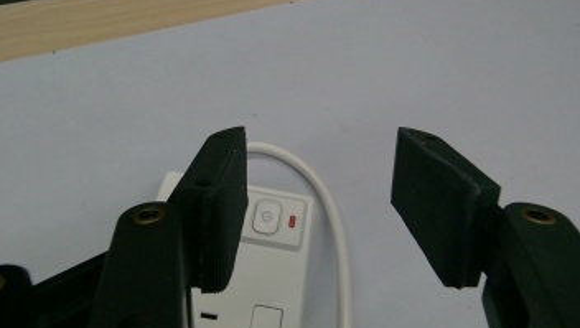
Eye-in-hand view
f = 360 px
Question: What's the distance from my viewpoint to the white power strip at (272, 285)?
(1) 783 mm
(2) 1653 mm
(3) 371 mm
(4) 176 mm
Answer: (4) 176 mm

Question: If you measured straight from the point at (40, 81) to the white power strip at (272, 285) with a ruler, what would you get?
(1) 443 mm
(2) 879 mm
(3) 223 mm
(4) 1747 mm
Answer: (3) 223 mm

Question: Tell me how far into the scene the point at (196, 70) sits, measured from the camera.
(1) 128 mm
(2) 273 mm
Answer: (2) 273 mm

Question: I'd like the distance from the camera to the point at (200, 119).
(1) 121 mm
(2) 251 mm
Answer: (2) 251 mm

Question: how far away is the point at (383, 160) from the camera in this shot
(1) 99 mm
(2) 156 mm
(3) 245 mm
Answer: (3) 245 mm

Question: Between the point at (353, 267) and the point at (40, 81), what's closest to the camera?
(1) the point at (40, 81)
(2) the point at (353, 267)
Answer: (2) the point at (353, 267)

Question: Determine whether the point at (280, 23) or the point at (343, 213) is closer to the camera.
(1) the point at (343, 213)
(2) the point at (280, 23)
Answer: (1) the point at (343, 213)

